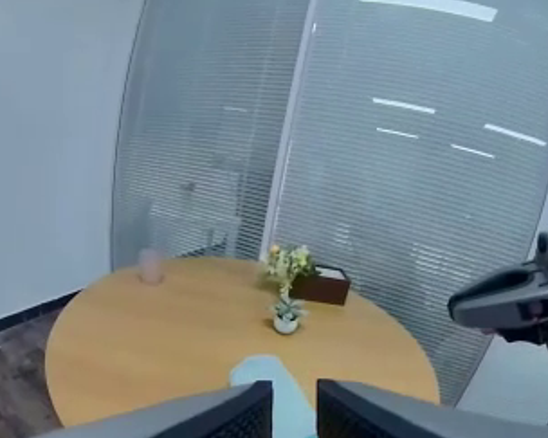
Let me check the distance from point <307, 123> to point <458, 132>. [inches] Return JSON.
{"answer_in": 25.3}
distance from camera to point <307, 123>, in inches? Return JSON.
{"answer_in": 46.5}
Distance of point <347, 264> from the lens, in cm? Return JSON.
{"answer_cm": 117.5}
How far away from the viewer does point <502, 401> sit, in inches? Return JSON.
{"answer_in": 34.5}
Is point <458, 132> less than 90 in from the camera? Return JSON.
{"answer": true}
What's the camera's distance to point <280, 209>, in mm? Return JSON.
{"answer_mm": 1270}
